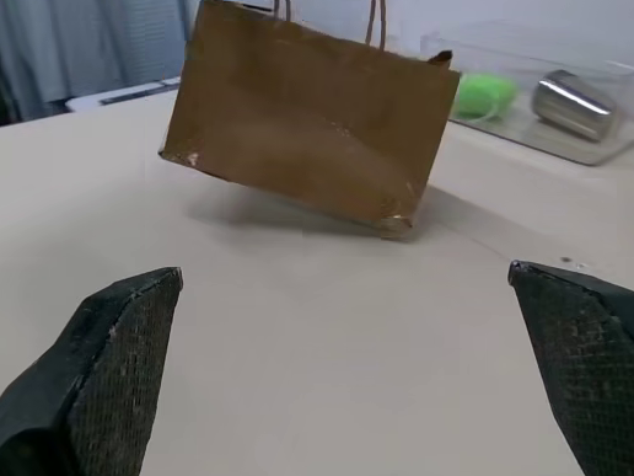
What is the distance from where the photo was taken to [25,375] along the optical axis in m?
0.062

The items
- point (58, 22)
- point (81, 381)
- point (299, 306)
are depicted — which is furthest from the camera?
point (58, 22)

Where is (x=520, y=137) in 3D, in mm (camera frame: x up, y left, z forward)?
(115, -232, 561)

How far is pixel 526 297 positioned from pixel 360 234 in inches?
11.64

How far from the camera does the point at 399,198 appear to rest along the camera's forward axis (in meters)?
0.375

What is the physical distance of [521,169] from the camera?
0.496m

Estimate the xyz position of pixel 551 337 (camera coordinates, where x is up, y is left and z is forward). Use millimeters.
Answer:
(-18, -42, 88)

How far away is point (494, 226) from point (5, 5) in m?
1.133

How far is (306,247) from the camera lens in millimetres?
375

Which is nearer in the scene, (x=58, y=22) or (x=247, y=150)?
(x=247, y=150)

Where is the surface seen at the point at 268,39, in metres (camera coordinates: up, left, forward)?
(0.145, 0.036, 0.352)

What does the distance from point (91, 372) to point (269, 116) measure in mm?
321

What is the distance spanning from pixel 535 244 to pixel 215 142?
10.27 inches

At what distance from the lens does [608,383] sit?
7.2cm

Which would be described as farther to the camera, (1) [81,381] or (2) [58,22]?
(2) [58,22]

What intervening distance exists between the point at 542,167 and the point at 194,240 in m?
0.354

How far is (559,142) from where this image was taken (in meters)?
0.545

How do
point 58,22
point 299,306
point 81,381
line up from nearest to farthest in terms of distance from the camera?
1. point 81,381
2. point 299,306
3. point 58,22

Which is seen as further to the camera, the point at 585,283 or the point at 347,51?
the point at 347,51

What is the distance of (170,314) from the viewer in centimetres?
9.6

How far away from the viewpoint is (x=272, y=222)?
40.5cm

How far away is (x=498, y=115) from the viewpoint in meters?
0.590
